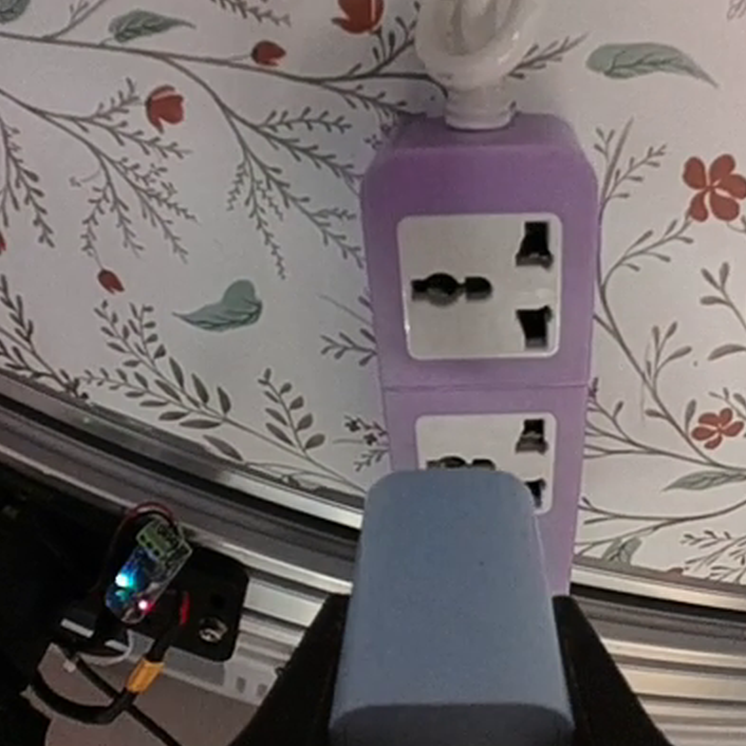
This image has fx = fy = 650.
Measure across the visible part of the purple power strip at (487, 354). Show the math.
Physical size: about 4.7 cm
Opposite edges: (378, 354), (589, 354)
Size in the image = 589 - 378 = 211 px
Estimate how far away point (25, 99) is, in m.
0.152
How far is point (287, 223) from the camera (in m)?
0.165
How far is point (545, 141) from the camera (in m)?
0.126
